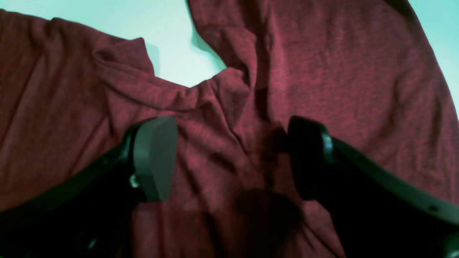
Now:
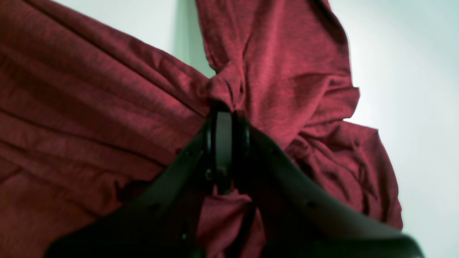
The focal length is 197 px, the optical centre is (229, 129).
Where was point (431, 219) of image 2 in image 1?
out of view
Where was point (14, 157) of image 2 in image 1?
out of view
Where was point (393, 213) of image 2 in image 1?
out of view
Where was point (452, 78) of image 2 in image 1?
out of view
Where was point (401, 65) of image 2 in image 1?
out of view
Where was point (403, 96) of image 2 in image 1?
out of view
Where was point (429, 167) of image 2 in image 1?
out of view
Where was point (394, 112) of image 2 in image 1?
out of view
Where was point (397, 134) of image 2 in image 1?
out of view
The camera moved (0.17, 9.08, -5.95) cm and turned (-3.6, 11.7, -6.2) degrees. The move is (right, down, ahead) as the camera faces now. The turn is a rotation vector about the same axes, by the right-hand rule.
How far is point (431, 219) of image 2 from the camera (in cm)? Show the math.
In image 1: out of view, so can't triangulate
Depth by eye ≈ 20.9 cm
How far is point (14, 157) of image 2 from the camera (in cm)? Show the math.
In image 1: out of view, so can't triangulate
Depth by eye ≈ 11.9 cm
